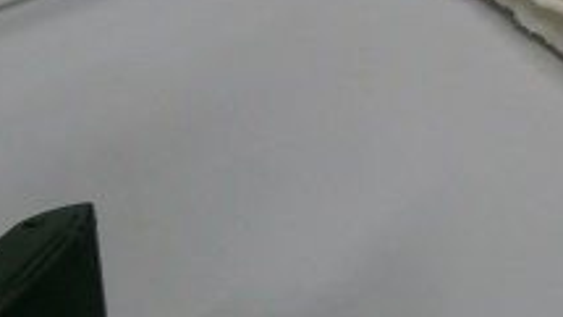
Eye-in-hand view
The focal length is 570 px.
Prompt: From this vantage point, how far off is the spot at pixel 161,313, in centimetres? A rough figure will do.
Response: around 13 centimetres

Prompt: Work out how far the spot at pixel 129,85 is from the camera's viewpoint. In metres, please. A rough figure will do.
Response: around 0.18 metres

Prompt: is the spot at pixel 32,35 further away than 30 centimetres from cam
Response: no

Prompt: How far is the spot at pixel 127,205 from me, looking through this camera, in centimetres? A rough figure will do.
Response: around 15 centimetres

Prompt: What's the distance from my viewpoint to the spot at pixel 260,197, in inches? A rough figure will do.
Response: around 6 inches

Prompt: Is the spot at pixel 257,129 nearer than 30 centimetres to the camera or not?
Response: yes

